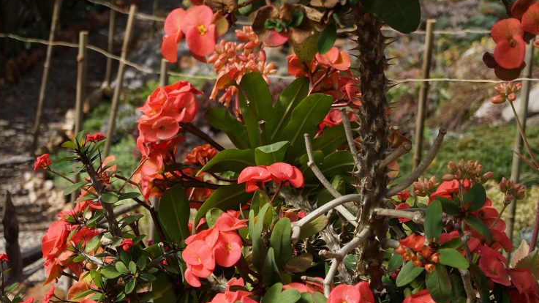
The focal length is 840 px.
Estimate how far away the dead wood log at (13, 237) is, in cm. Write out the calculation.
Opposite edges: (6, 191), (16, 282)
Actual size ≈ 27.3 cm
Apparent size = √((16 - 6)² + (282 - 191)²) = 92 px
Depth = focal length · actual size / apparent size = 840 · 27.3 / 92 = 249.3 cm
